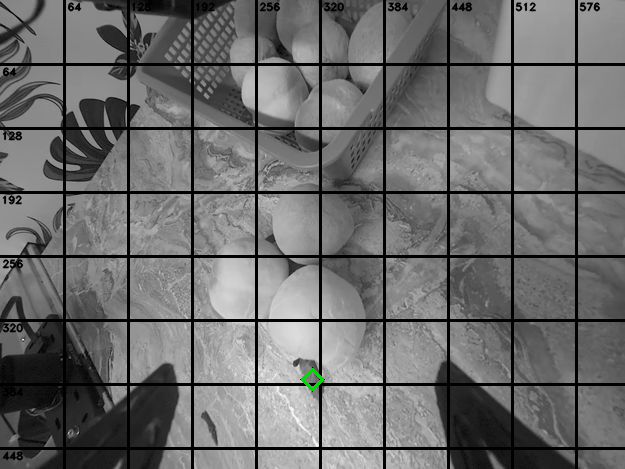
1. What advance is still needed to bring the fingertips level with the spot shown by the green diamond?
0.074 m.
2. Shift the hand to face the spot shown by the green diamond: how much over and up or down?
Right: 0.001 m, down: 0.105 m.
